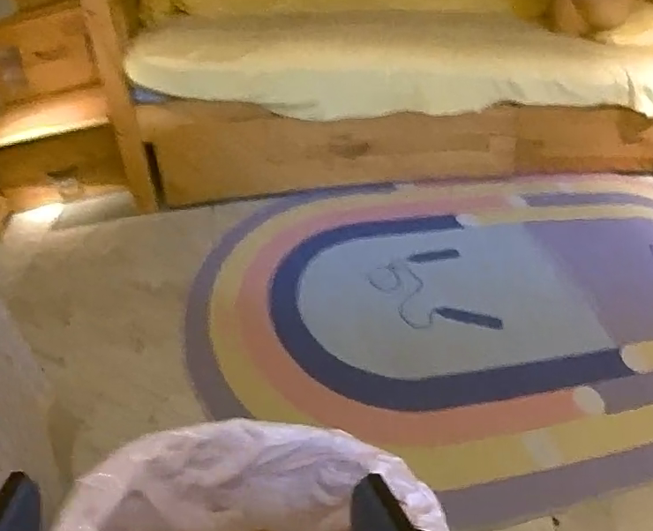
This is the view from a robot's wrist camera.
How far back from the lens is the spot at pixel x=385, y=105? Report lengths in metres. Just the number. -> 1.261
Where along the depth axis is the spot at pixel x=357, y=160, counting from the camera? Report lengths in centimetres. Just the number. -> 133.2
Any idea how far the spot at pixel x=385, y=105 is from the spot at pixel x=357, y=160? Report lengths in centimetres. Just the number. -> 15.6
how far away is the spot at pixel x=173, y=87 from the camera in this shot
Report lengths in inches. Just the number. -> 45.4
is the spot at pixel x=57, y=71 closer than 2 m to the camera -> Yes.
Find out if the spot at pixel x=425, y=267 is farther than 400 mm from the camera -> Yes.
